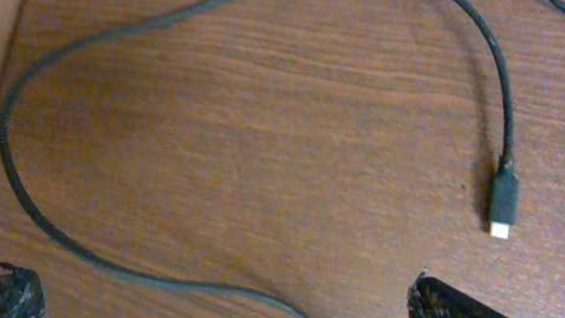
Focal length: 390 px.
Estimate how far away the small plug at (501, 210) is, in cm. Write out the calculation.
True size ≈ 3.7 cm
Edges: (499, 237), (507, 164)
Size in the image = √((507 - 499)² + (237 - 164)²) = 73 px
Depth = focal length · true size / size in the image = 390 · 3.7 / 73 = 19.8 cm
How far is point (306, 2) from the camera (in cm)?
22.0
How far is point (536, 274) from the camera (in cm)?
18.6
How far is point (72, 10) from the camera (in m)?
0.232
